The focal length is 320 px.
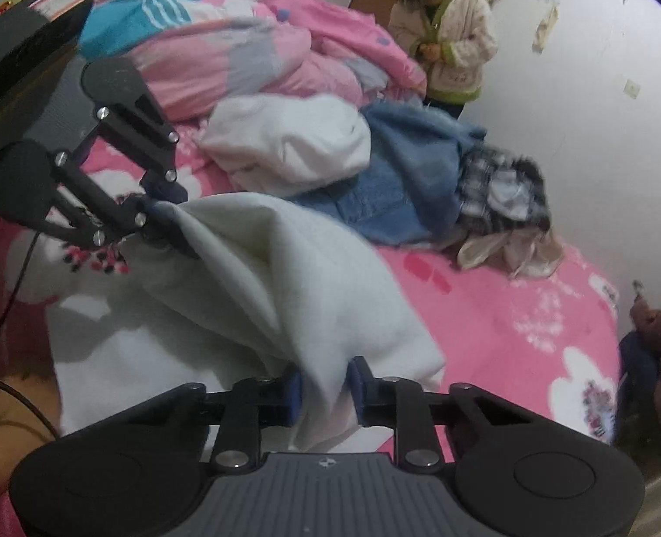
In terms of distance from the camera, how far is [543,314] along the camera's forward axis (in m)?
0.401

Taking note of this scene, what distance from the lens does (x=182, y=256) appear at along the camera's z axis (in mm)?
174

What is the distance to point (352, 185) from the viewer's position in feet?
1.361

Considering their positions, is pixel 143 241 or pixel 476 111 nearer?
pixel 143 241

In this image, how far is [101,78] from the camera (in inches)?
4.68

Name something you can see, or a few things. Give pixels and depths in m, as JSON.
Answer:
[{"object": "heaped pink quilt", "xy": [260, 53], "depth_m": 0.504}, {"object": "bed", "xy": [496, 319], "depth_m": 0.348}]

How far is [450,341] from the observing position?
29.2 cm

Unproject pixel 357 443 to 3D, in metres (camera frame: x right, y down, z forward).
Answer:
(0.017, 0.106, 0.178)

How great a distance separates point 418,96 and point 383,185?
990mm

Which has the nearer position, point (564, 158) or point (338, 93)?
point (338, 93)

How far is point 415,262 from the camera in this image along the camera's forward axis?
39.0 cm

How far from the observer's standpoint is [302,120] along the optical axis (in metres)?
0.364

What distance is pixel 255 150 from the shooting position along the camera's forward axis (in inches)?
13.30

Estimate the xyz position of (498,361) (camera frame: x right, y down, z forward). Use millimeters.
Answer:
(169, 92, 288)

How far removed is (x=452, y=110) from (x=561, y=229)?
2.746 ft

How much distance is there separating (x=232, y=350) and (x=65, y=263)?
0.547 ft

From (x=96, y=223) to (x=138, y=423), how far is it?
0.382 ft

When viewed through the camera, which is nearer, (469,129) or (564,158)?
(469,129)
